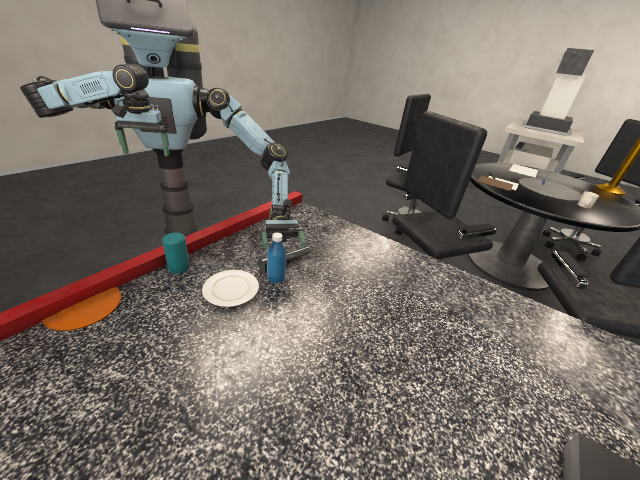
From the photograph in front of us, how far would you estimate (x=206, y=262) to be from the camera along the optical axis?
1.108 m

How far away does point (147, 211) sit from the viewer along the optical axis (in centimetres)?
292.8

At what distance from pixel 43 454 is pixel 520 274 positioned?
3.024 metres

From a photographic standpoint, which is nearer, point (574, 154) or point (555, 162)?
point (555, 162)

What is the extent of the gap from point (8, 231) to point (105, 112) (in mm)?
2121

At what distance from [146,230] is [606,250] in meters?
4.638

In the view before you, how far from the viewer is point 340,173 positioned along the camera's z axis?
4397mm

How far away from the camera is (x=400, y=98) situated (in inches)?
282.55

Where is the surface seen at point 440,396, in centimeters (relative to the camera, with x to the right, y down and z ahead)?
(30.3, 39.4, 75.9)

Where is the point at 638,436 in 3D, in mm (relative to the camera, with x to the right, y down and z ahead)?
(765, 472, 725)

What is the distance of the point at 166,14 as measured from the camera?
40.77 inches

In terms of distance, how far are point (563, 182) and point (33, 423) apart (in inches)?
134.13

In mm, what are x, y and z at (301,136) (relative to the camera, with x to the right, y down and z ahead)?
(-366, -2045, 5958)

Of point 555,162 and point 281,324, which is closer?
point 281,324

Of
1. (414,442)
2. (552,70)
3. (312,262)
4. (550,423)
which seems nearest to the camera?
(414,442)

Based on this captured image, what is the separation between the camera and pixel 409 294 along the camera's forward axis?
1075 mm

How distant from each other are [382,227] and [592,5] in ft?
18.158

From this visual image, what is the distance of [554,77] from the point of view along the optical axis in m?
5.471

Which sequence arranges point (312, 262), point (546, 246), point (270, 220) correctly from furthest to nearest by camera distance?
1. point (546, 246)
2. point (312, 262)
3. point (270, 220)

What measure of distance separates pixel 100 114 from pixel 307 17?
4.313 meters

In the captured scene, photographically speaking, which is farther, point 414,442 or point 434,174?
point 434,174

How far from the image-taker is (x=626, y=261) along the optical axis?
1335mm

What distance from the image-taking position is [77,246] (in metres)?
2.368
